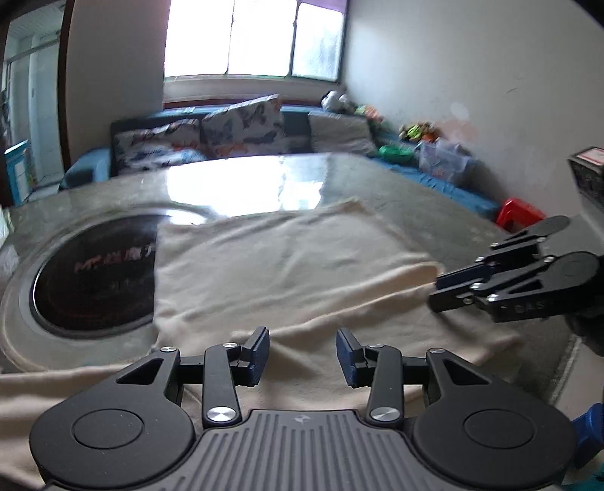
Operator: Please report the distance between the lens and the red stool at pixel <519, 213>. Answer in a sentence.
Robot: It's roughly 4.2 feet from the lens.
Operator: How far from the cream garment at pixel <287, 264> is the round black hob at pixel <94, 272>? Tell me briefly.
Robot: Close to 0.7 feet.
Operator: Tell me the distance between the camera and the round black hob at pixel <94, 272>. Answer in a sentence.
Robot: It's 0.8 feet away.
Operator: Does the gap between the lens and the cream garment at pixel <287, 264> exceed 0.5 feet? Write 1 for yes and 0 for no.
Robot: 1
Operator: Is distance camera to the point at <380, 287> smaller than 1.4 feet? Write 1 for yes and 0 for no.
Robot: 1
Operator: what is distance of the point at <193, 82> to the camera
Tell me briefly.
Robot: Depth: 6.8 feet.
Operator: How far off is the point at <195, 228> from the red stool at pixel <519, 213>? Tell me briefly.
Robot: ~5.7 feet
Operator: What depth does the camera see the point at <195, 228> at? Answer in a sentence.
Robot: That's 1.0 feet.
